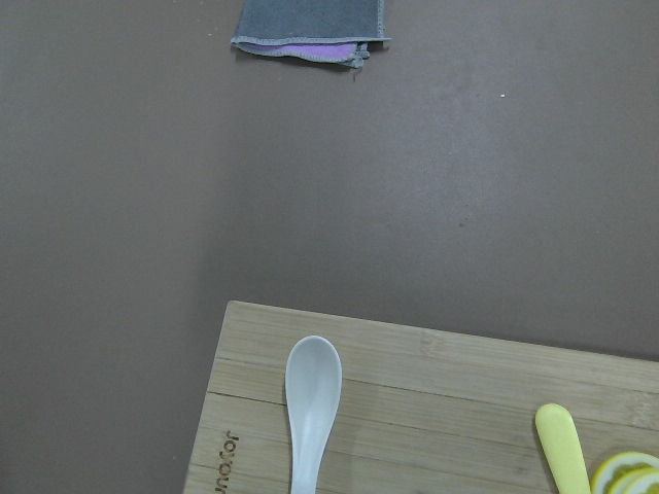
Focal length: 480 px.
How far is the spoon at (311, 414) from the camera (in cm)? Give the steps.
Physical size ≈ 2.9 cm
Endpoints: (288, 414), (335, 414)
Size in pixels = 335 − 288 = 47 px
Distance = focal length × physical size ÷ size in pixels = 480 × 2.9 ÷ 47 = 29.6 cm
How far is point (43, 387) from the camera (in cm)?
34.1
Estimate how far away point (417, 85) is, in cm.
40.8
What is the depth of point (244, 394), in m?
0.315
